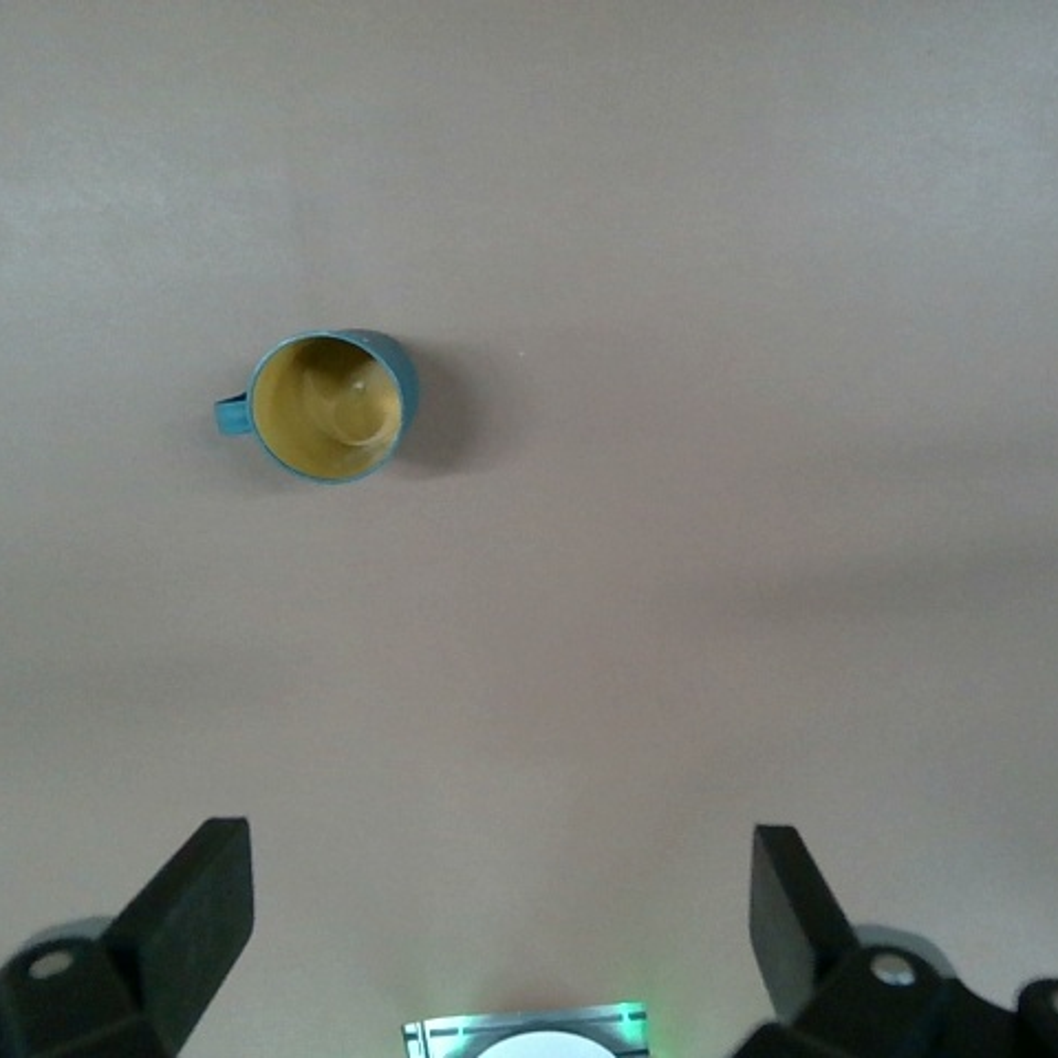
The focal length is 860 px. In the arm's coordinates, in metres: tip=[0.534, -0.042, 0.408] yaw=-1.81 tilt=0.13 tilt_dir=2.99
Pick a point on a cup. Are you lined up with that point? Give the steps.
Cup: pixel (327, 406)
Spot straight below the gripper: (534, 471)
Error right in the image: about -0.132 m
Error up in the image: about 0.044 m
Image right, in the arm's axes = (cos(yaw), sin(yaw)) = (cos(-1.81), sin(-1.81)) = (-0.237, -0.972)
Image up, in the arm's axes = (-sin(yaw), cos(yaw)) = (0.972, -0.237)
Move = error right * image right + error up * image up = -0.132 * (-0.237, -0.972) + 0.044 * (0.972, -0.237) = (0.074, 0.118) m
Target = tip + move = (0.534, -0.042) + (0.074, 0.118) = (0.608, 0.076) m
Distance to move = sqrt(0.074^2 + 0.118^2) = 0.139 m
Lined up (within 0.02 m)? 0.139 >= 0.02, so no
